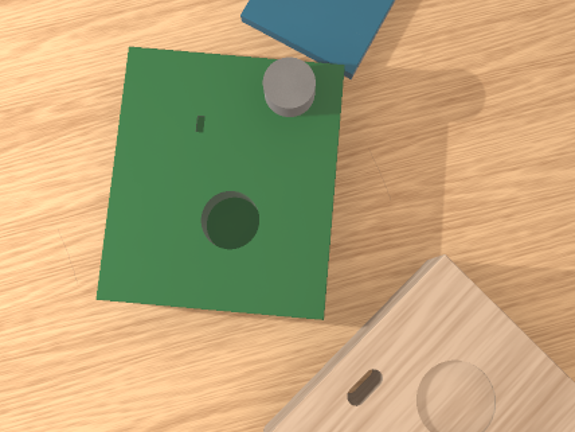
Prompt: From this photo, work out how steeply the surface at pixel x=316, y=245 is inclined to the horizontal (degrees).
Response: 0°.

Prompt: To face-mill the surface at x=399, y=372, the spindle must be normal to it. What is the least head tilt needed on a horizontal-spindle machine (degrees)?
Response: 90°.

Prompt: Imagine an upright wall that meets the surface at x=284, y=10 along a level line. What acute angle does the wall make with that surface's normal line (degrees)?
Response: 0°.

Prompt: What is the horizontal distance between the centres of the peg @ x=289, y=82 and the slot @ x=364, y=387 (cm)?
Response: 18.3 centimeters.

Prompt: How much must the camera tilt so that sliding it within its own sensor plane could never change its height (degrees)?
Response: 6°.

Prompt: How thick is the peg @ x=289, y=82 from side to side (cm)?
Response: 3.2 centimeters.

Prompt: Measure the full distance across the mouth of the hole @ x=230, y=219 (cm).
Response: 3.6 centimeters.

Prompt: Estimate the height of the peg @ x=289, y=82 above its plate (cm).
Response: 2.3 centimeters.

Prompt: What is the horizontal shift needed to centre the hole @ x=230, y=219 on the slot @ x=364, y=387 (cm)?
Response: 12.6 centimeters.

